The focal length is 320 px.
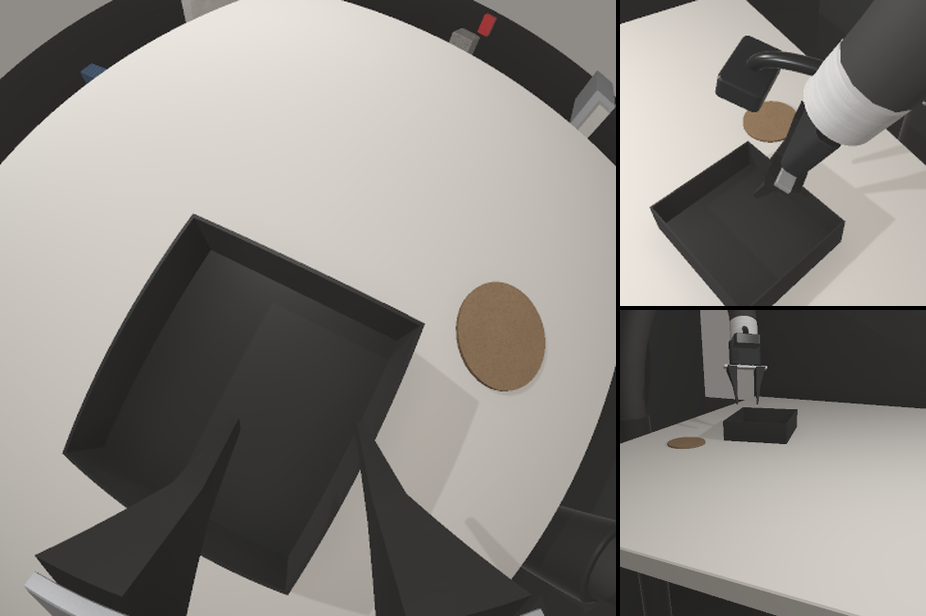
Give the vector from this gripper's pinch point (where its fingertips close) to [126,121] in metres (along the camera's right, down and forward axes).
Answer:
(-0.197, -0.253, 0.148)

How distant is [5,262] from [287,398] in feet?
1.033

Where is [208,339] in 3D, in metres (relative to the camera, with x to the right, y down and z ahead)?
(-0.067, 0.021, 0.208)

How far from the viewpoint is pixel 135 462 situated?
0.182 meters

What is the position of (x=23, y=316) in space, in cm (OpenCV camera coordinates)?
(-25.5, 0.7, 21.1)

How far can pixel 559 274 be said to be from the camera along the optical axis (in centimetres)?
23.4

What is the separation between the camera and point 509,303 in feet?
0.723

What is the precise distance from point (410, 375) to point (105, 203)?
29.2 centimetres

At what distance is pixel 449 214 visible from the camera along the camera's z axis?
0.246 meters

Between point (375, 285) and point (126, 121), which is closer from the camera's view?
point (375, 285)

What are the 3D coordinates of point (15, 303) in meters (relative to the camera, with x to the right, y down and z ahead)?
(-0.272, -0.004, 0.214)

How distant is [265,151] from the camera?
26.0cm

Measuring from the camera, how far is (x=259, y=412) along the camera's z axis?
0.642 feet

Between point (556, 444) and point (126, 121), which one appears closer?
point (556, 444)

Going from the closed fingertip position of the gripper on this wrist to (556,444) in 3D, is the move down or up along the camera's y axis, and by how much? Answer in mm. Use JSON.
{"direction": "down", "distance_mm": 63}

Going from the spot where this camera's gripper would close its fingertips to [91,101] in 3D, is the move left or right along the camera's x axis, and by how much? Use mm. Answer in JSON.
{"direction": "left", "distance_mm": 277}

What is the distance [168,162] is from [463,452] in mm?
338

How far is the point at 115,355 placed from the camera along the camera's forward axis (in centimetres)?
16.5

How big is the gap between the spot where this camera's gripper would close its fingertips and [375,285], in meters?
0.129

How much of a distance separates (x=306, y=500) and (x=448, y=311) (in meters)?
0.164

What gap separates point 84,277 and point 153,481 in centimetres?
16.7

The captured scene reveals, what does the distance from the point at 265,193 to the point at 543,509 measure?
0.347 m

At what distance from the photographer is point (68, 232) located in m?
0.234

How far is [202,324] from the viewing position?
0.693 ft
